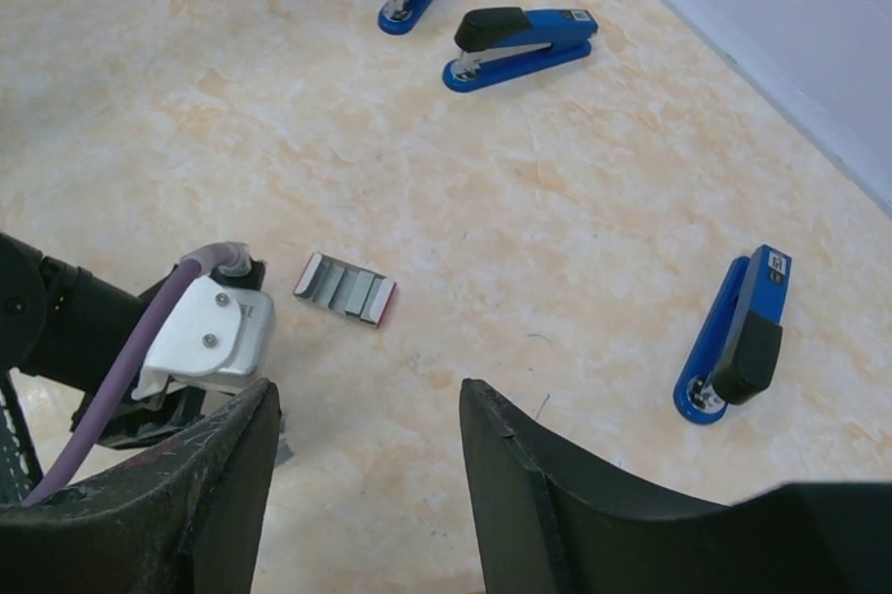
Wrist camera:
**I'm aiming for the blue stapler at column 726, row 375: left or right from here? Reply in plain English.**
Easy: right.

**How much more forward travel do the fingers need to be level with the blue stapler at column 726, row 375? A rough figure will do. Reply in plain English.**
Close to 12 centimeters.

